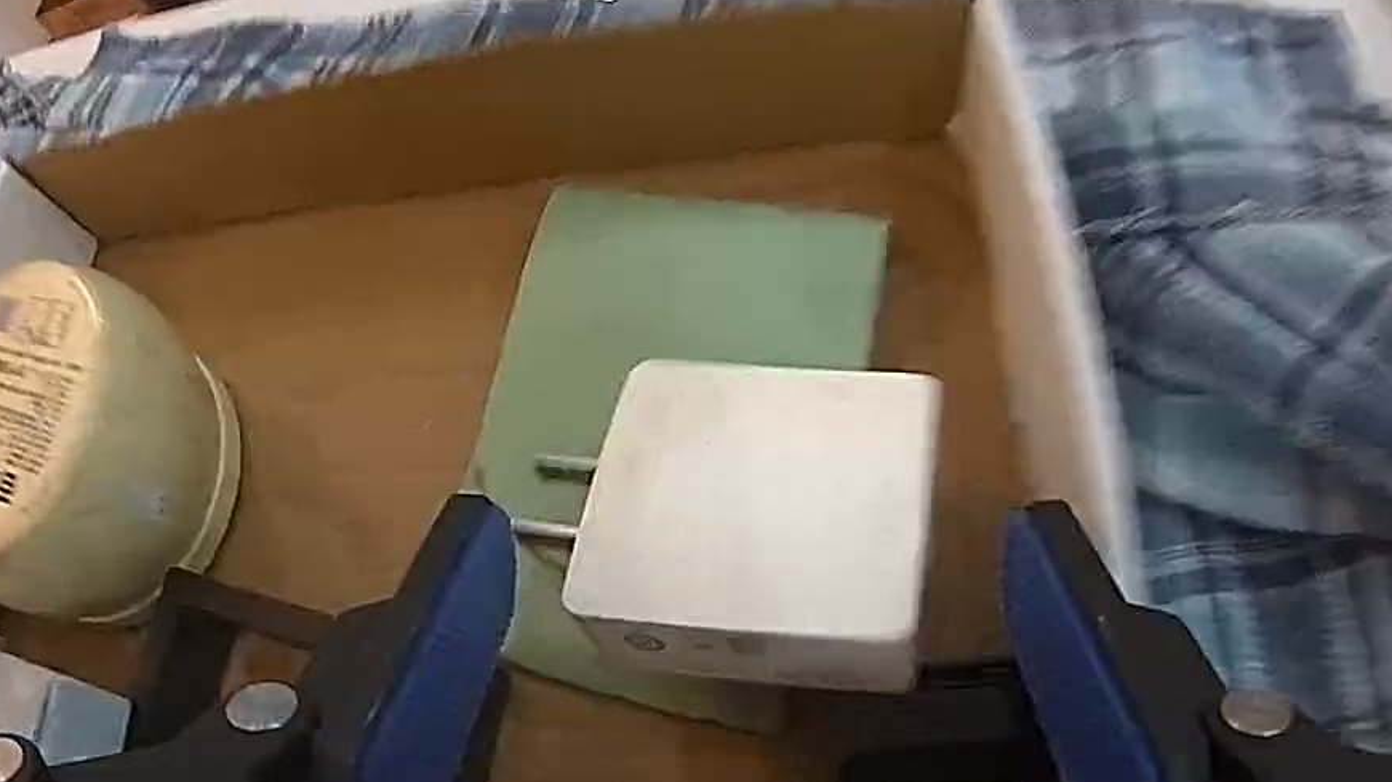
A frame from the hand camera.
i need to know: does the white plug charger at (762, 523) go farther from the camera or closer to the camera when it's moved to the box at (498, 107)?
farther
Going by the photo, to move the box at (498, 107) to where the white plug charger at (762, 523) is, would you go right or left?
right
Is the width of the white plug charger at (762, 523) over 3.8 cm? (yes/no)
yes
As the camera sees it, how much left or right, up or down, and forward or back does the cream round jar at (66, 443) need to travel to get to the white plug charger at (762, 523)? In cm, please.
right by 12.4 cm / down by 0.4 cm / back by 0.9 cm
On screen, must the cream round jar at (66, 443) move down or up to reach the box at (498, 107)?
up
